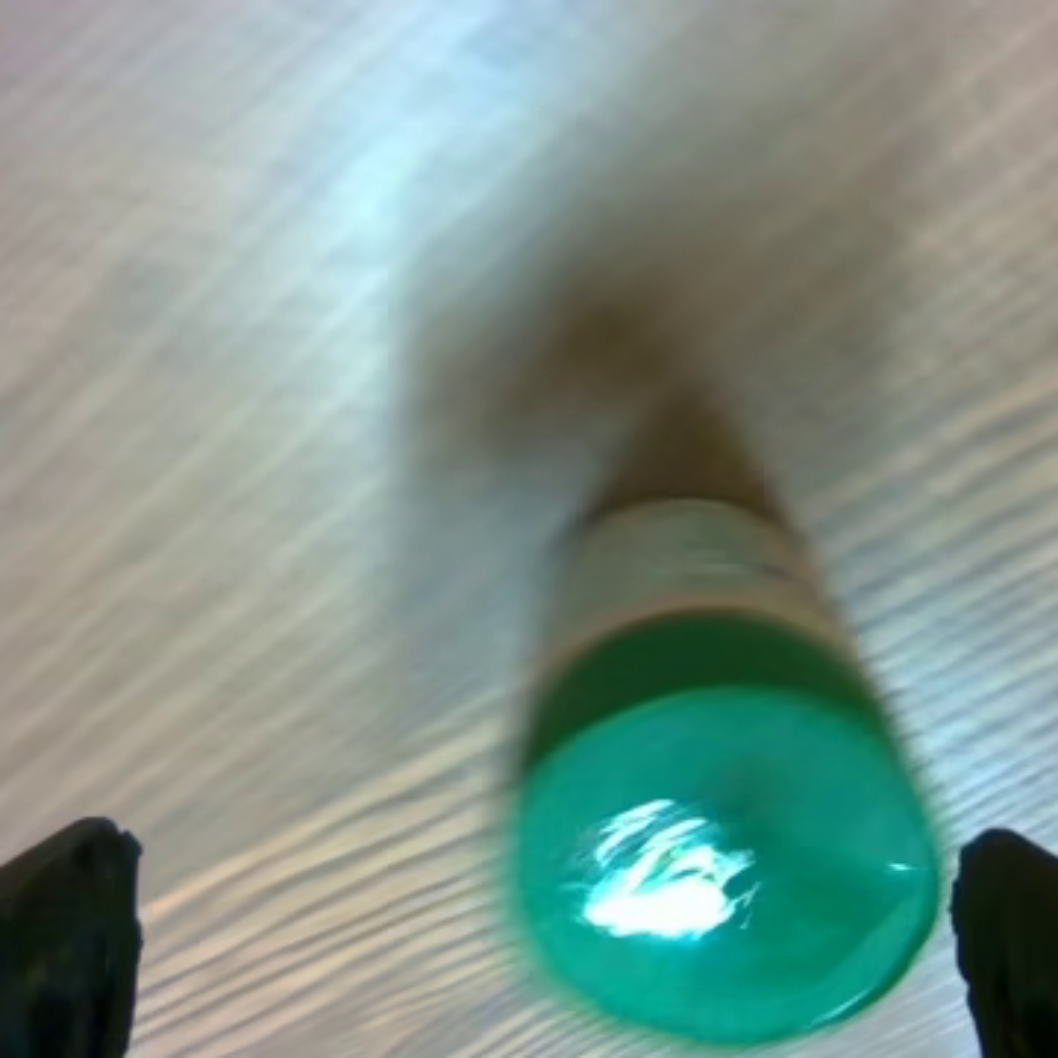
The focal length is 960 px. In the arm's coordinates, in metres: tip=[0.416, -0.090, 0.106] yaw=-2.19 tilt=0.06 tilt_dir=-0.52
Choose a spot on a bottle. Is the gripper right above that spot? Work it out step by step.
Bottle: pixel (724, 841)
Going straight down, the gripper lands at: (570, 656)
Offset right in the image ≈ 0.020 m
Offset up in the image ≈ -0.018 m
Image right, in the arm's axes = (cos(yaw), sin(yaw)) = (cos(-2.19), sin(-2.19)) = (-0.580, -0.814)
Image up, in the arm's axes = (-sin(yaw), cos(yaw)) = (0.814, -0.580)
Move = offset right · image right + offset up · image up = 0.020 · (-0.580, -0.814) + (-0.018) · (0.814, -0.580) = (-0.026, -0.006) m
New position = tip + move = (0.416, -0.090) + (-0.026, -0.006) = (0.390, -0.096) m
Distance to move = √((-0.026)² + (-0.006)²) = 0.027 m
Lined up (within 0.02 m)? 0.027 ≥ 0.02, so no
